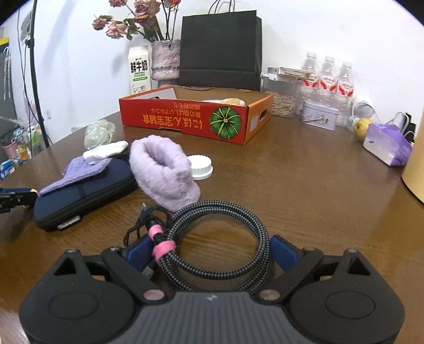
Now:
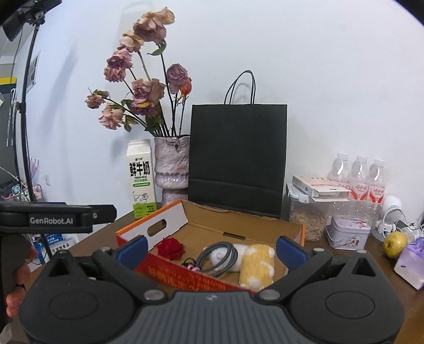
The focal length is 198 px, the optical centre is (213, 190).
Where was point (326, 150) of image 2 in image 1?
[297, 50]
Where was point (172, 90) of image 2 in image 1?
[166, 5]
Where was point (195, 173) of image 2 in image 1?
[185, 65]
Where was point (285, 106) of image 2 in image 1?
[255, 11]
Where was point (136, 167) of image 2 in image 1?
[136, 65]
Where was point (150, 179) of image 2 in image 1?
[148, 74]
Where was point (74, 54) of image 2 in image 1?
out of view
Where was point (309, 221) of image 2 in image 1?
[280, 97]
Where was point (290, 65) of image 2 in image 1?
out of view
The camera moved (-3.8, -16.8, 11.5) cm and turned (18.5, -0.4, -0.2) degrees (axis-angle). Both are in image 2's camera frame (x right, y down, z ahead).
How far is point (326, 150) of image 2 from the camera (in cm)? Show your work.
Same point in image 1: (297, 50)
Lens distortion: too large to triangulate
Depth by eye ≈ 48.0 cm
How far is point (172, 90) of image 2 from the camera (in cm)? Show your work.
Same point in image 1: (166, 5)
Lens distortion: too large to triangulate
Depth by eye ≈ 41.4 cm
